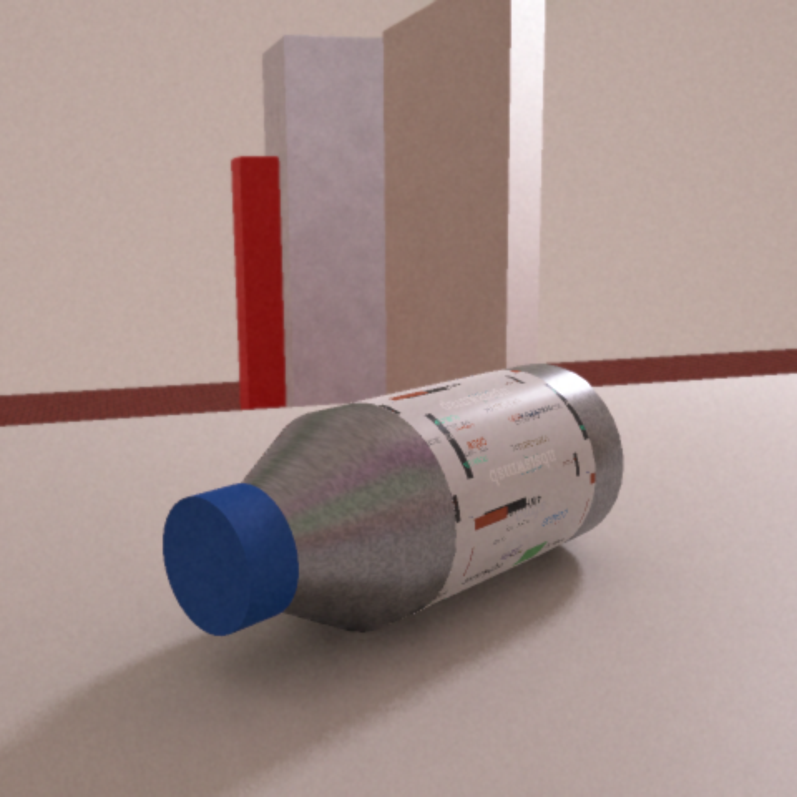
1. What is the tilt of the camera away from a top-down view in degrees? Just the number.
78
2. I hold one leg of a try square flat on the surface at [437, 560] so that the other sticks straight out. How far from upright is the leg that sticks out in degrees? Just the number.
80
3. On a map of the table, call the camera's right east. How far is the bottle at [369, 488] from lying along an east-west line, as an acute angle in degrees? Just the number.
48
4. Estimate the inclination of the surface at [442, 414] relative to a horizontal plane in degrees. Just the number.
27
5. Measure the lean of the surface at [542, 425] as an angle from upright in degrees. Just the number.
39
